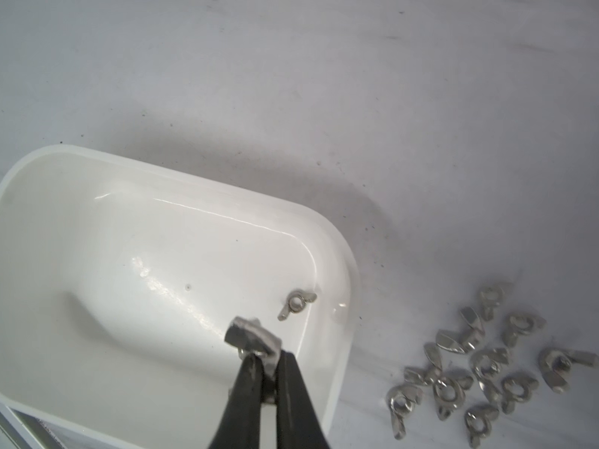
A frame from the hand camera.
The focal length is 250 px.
Determine whether the point at column 489, row 228 is located at a distance greater than 0.4 meters from the camera. Write 1 for yes and 0 for no.
0
Determine whether the table @ column 268, row 78 is located at a distance greater than 0.1 meters from the camera. Write 1 for yes and 0 for no.
1
Determine whether the wing nut @ column 253, row 336 is located at a distance greater than 0.07 meters from the camera. Write 1 for yes and 0 for no.
1
Determine whether the storage box @ column 75, row 252 is located at a distance greater than 0.4 meters from the camera. Write 1 for yes and 0 for no.
0
Determine whether the point at column 346, row 15 is located at a distance greater than 0.4 meters from the camera. Write 1 for yes and 0 for no.
0
Determine whether the point at column 56, row 360 is located at a distance greater than 0.4 meters from the camera. Write 1 for yes and 0 for no.
0
For this image, determine the depth of the point at column 456, row 199. Measure in m. A rough figure will do.
0.23
How far off is the point at column 18, row 299 from whoever took this picture (m)? A rough figure will do.
0.17
